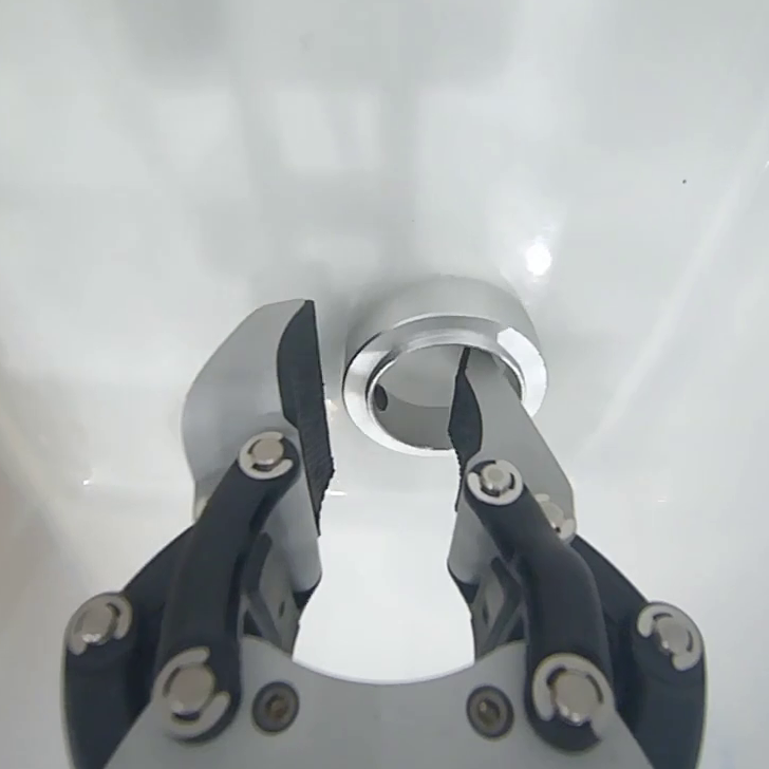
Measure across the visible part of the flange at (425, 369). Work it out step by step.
Physical size ~ 4.9 cm
Edges: (345, 406), (530, 323)
Size in the image = sqrt((530 - 345)**2 + (406 - 323)**2) = 203 px
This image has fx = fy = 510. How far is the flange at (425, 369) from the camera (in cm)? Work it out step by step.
Depth = focal length * physical size / size in the image = 510 * 4.9 / 203 = 12.3 cm
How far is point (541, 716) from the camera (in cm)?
5.6
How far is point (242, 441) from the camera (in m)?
0.096
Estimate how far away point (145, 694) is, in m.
0.066
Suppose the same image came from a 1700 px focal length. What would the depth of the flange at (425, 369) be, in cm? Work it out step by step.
Depth = focal length * physical size / size in the image = 1700 * 4.9 / 203 = 41.0 cm
